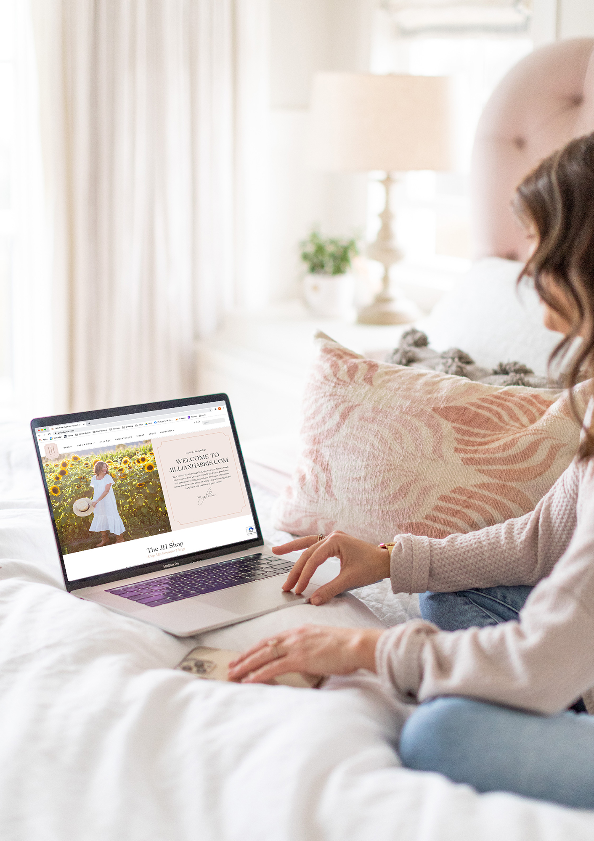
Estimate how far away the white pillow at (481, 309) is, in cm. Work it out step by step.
Opposite edges: (426, 334), (560, 335)
Physical size ≈ 27.3 cm
Apparent size = √((560 - 426)² + (335 - 334)²) = 134 px
Focal length ≈ 810 px
Depth = focal length × physical size / apparent size = 810 × 27.3 / 134 = 165.0 cm
